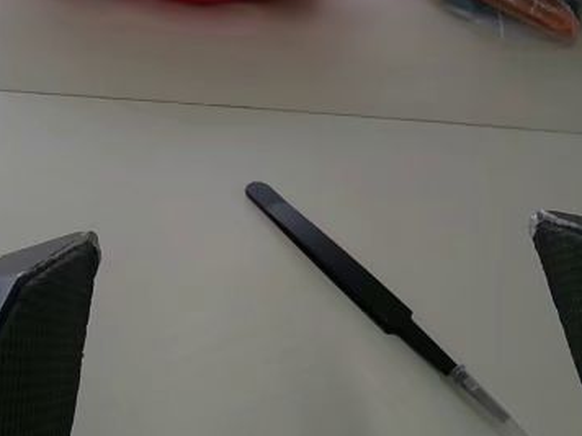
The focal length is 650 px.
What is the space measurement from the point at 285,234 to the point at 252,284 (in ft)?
0.08

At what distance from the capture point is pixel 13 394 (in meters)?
0.07

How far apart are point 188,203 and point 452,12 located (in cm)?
27.3

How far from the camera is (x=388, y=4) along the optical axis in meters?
0.41

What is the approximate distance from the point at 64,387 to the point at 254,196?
0.14 meters

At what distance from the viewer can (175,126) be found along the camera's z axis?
9.67 inches

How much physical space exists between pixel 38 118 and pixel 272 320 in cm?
12.0

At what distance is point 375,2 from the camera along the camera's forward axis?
1.322 feet

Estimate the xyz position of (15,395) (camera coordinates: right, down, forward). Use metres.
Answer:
(-0.029, 0.019, 0.067)

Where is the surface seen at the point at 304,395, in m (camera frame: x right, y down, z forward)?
(0.003, 0.046, 0.169)

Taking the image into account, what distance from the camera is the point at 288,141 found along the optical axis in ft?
0.83

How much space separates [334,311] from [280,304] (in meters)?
0.02

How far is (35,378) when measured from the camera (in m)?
0.07

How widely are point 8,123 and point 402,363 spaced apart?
159mm

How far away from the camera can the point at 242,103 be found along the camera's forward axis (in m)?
0.27

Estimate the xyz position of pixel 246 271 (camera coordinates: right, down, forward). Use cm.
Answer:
(-1.4, 1.6, 19.7)

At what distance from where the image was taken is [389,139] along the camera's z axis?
0.881 feet

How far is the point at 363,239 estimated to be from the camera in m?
0.22
